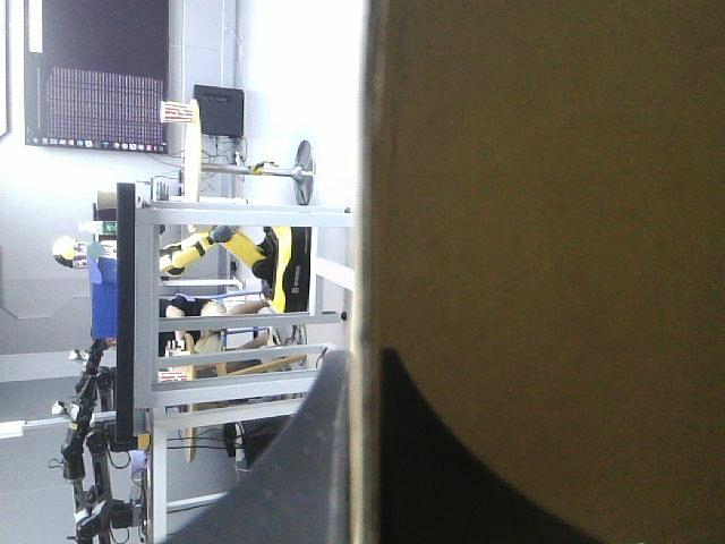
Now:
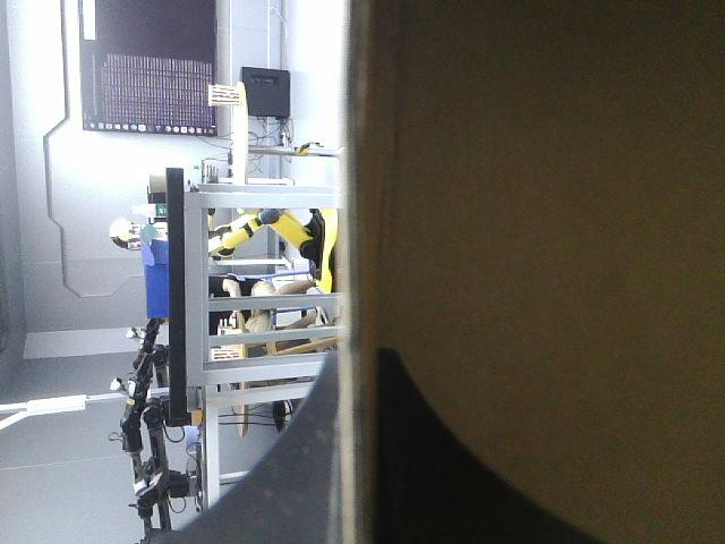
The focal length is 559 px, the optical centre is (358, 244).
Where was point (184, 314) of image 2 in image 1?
[132, 333]
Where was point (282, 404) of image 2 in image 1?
[233, 426]
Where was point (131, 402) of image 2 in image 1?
[74, 427]
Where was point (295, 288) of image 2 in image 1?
[247, 308]
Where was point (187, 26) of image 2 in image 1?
[138, 42]
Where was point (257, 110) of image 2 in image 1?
[210, 128]
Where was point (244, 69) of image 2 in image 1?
[196, 87]
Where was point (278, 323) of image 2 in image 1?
[228, 345]
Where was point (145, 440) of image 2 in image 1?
[88, 466]
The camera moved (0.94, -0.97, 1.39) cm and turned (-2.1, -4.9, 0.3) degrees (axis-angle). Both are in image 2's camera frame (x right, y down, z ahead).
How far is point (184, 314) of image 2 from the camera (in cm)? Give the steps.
In image 1: (132, 333)
Lens distortion: small
Corrected for the turn = (132, 333) rotated by (2.1, 4.9, -0.3) degrees = (187, 311)
Disparity in x = 187 - 184 = 3 px, too small to triangulate
Depth ≈ 180.5 cm
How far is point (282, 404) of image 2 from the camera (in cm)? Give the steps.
In image 1: (233, 426)
Lens distortion: small
Corrected for the turn = (233, 426) rotated by (2.1, 4.9, -0.3) degrees = (284, 402)
Disparity in x = 284 - 282 = 2 px, too small to triangulate
Depth ≈ 263.4 cm
